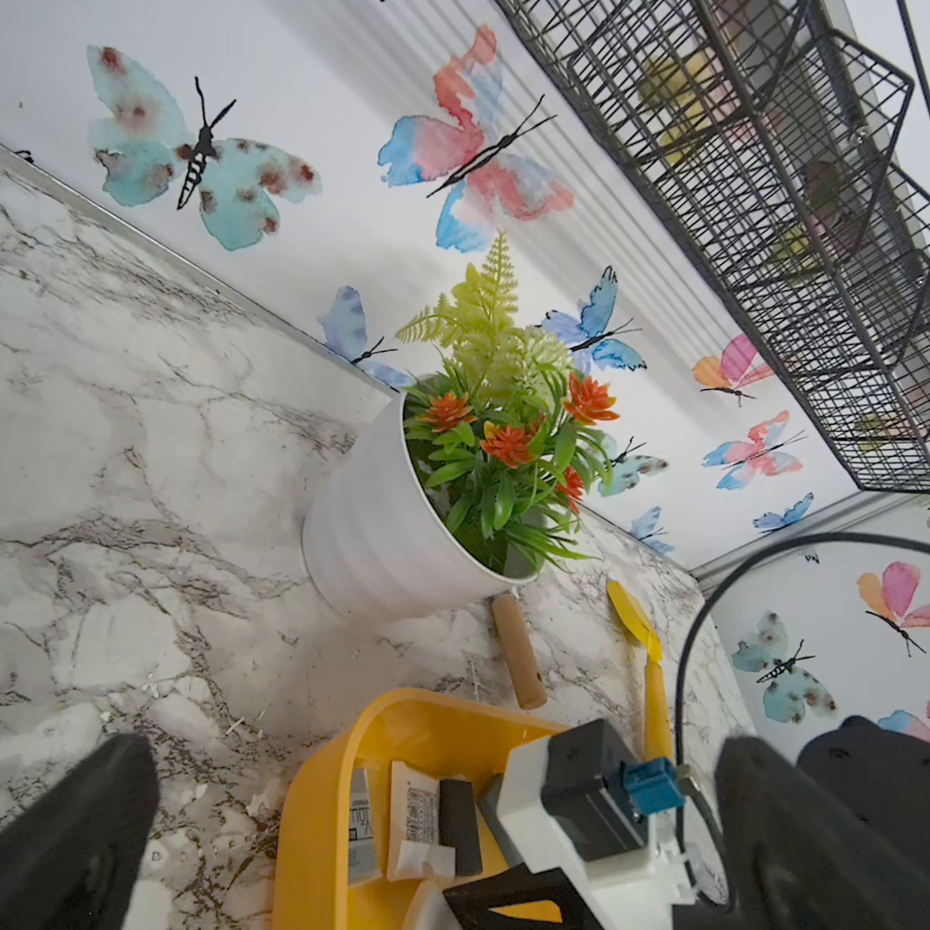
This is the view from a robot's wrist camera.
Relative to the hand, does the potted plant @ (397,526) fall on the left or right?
left
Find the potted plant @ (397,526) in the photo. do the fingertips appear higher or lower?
lower
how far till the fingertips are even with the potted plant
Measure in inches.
roughly 7.5 in
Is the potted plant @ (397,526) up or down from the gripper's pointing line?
down
